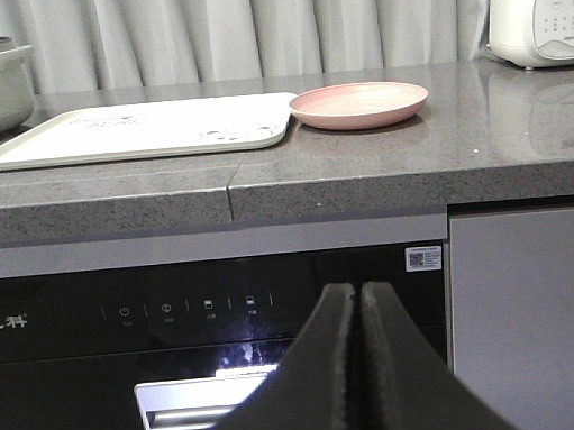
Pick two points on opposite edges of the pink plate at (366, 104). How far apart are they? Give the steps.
Real span ~ 17.6 cm
Edges: (293, 112), (426, 99)
Span in pixels = sqrt((426 - 293)**2 + (112 - 99)**2) = 134 px
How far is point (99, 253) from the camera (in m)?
0.608
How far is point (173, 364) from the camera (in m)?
0.670
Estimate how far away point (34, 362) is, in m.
0.663
